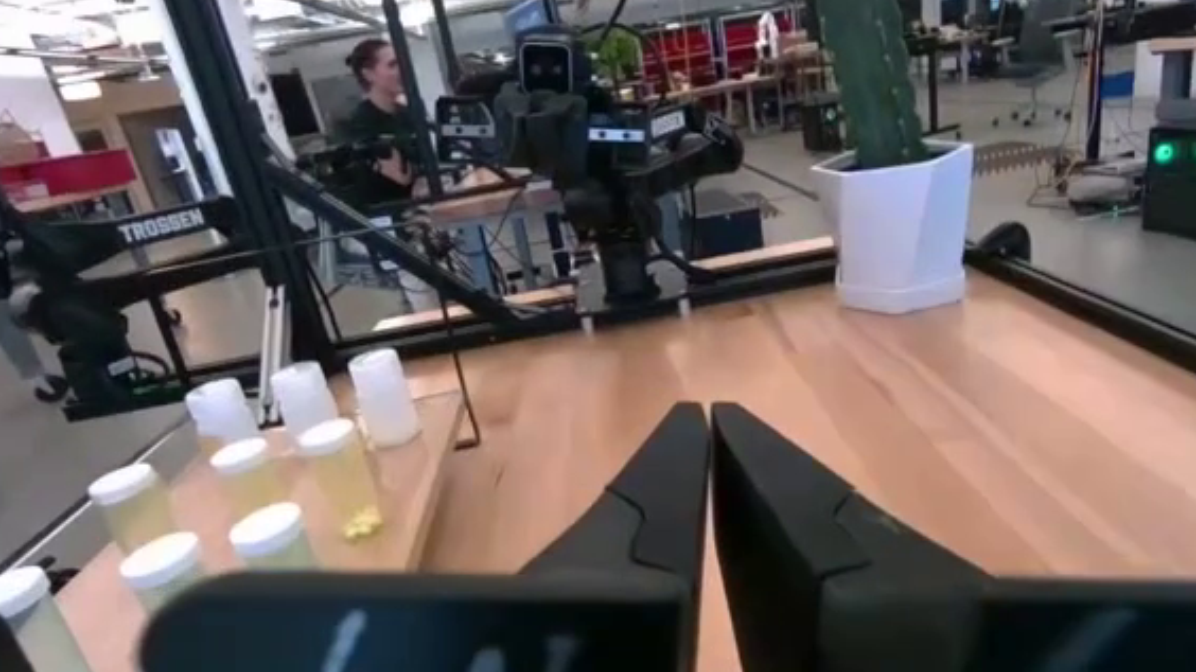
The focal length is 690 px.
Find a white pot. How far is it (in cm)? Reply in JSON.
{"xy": [893, 208], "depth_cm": 62.5}
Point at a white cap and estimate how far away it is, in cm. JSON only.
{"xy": [13, 592], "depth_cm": 26.0}
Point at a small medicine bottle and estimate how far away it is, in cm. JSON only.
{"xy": [268, 537], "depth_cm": 30.9}
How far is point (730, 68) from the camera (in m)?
4.28
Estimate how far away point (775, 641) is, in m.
0.07
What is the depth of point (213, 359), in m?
0.84
